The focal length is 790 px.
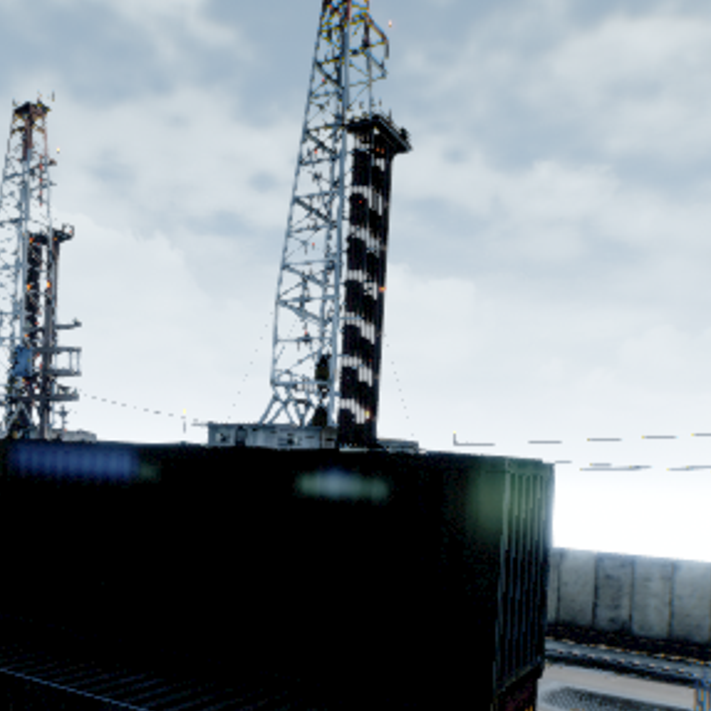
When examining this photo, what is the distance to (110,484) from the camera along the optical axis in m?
11.9

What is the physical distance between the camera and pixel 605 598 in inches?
1168

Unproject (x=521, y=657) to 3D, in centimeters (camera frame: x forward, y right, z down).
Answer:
(1017, 207, 395)

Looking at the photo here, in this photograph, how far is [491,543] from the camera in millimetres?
9256

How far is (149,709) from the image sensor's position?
8.22 meters

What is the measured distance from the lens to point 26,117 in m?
68.2

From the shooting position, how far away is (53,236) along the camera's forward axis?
67.5m

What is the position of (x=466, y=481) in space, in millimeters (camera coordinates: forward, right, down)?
(9560, 1242, 1574)

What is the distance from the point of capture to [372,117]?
46.3 m

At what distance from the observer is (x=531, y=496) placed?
34.5ft

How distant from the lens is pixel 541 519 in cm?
1102
